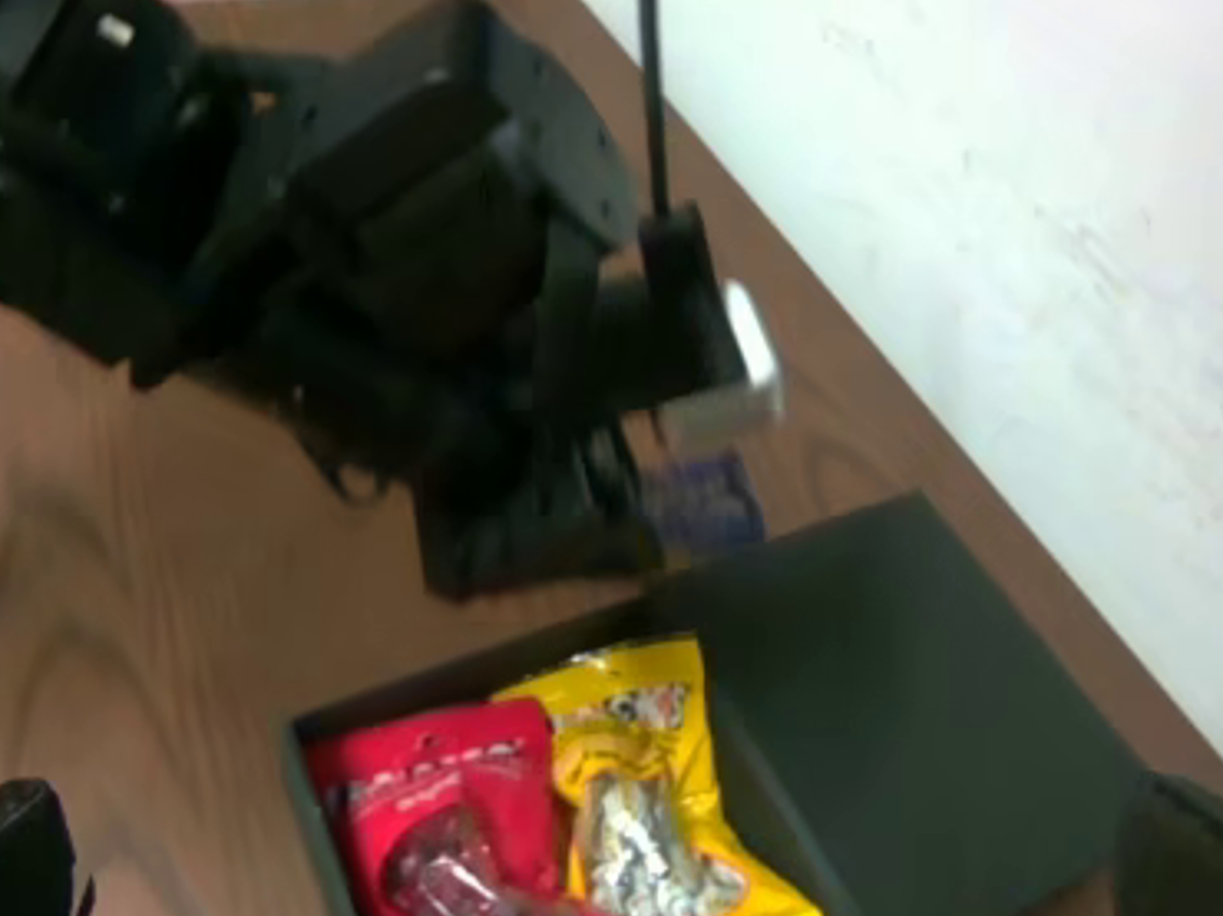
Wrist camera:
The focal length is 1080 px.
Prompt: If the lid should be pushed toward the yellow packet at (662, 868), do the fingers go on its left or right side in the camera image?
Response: Right.

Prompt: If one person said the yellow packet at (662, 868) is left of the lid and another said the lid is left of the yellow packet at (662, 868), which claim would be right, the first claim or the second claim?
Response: The first claim.

